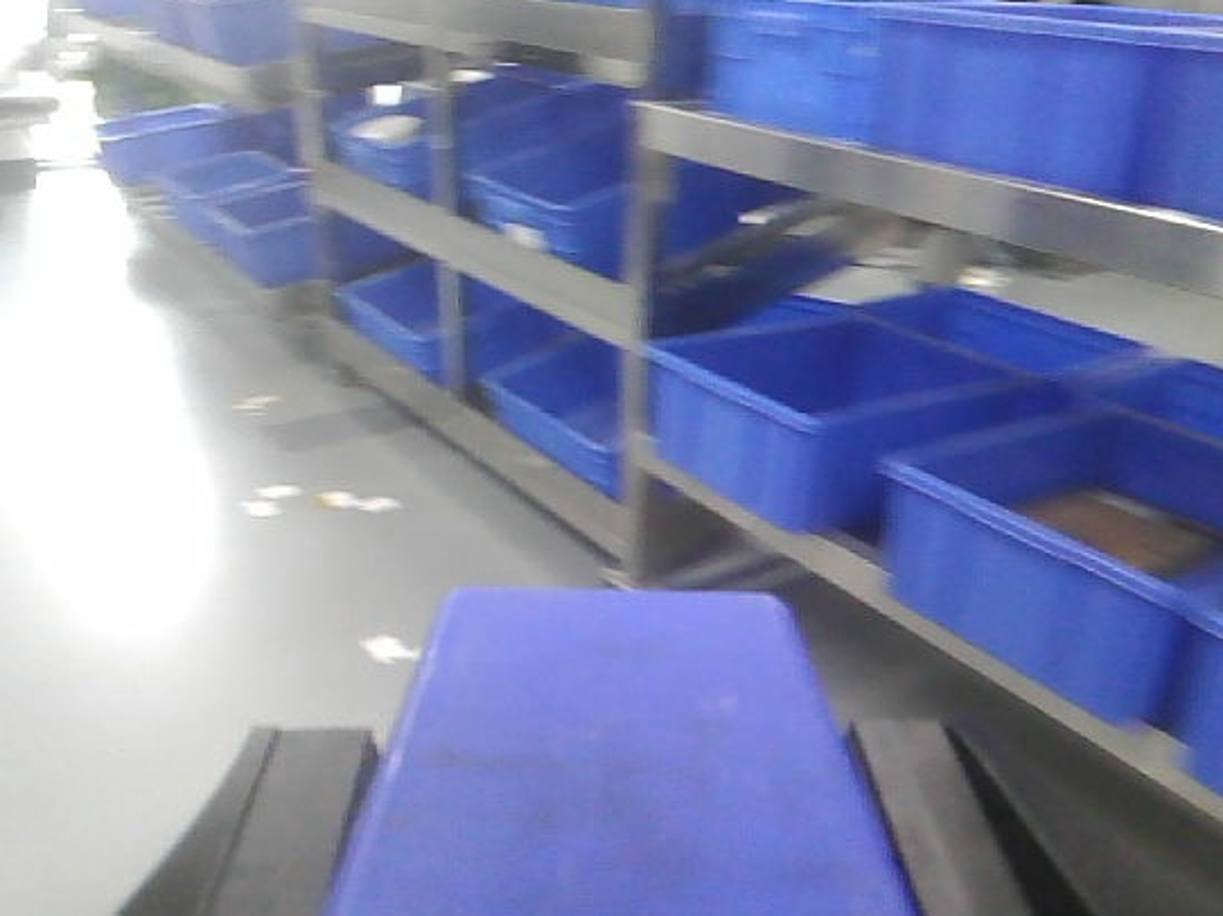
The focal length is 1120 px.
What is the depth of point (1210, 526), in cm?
149.5
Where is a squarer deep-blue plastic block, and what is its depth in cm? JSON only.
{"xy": [612, 849], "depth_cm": 9.6}
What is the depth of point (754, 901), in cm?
9.1
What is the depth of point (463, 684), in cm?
11.8
